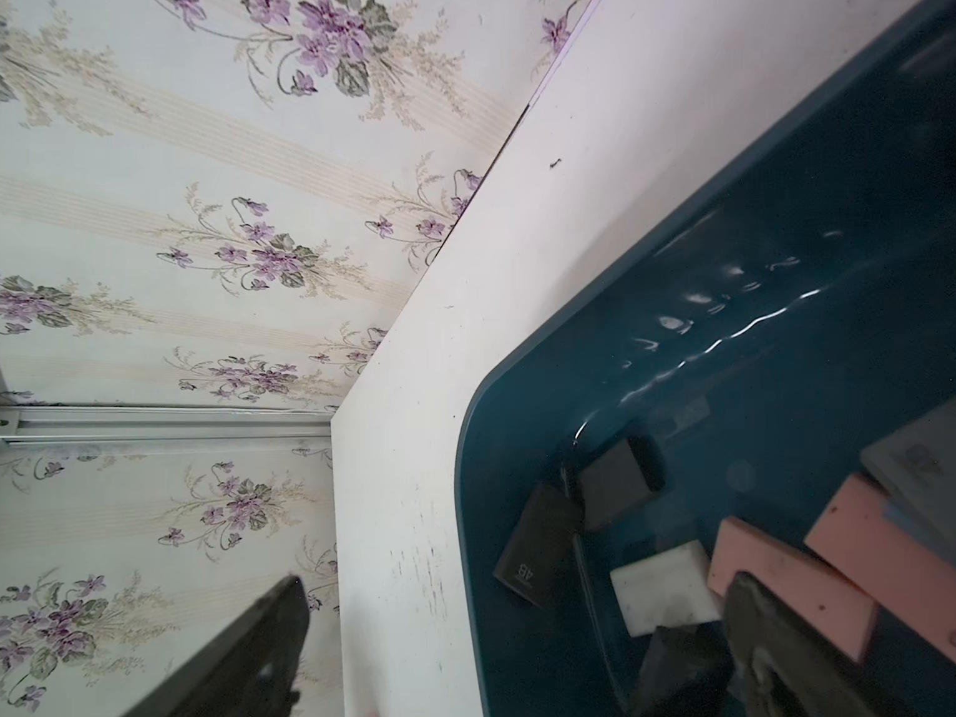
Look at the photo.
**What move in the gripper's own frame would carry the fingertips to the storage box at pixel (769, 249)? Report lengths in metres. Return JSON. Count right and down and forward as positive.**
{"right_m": 0.079, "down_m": -0.057, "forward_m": 0.071}

